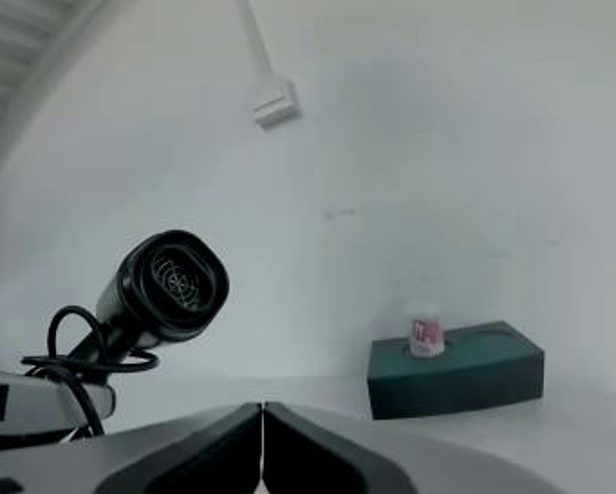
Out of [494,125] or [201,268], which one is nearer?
[201,268]

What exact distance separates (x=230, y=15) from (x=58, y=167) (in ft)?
2.866

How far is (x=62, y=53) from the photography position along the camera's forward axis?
2.674 ft

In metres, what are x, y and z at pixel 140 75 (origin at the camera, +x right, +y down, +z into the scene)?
(-0.485, -0.534, 0.654)

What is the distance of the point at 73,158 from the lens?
76.2cm

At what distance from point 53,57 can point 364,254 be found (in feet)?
5.501

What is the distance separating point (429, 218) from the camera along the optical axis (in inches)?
18.57

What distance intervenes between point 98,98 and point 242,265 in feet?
2.684

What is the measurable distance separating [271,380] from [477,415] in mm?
402

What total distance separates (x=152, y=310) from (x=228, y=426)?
81mm

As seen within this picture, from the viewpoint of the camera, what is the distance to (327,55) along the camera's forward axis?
0.507m

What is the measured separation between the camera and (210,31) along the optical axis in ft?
1.911

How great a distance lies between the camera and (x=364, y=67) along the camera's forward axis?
1.604ft

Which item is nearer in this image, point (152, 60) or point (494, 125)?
point (494, 125)

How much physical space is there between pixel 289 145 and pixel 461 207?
13.32 inches

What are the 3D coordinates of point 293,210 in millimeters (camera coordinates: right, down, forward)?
(-28, -72, 538)

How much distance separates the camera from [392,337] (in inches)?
19.28

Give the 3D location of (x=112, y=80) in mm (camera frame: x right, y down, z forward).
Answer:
(-625, -575, 692)

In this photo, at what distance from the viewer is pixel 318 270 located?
1.732ft

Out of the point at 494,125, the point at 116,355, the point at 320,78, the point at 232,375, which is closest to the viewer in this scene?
the point at 116,355

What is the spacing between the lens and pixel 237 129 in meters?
0.567

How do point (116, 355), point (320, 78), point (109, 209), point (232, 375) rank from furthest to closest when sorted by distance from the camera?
1. point (109, 209)
2. point (232, 375)
3. point (320, 78)
4. point (116, 355)
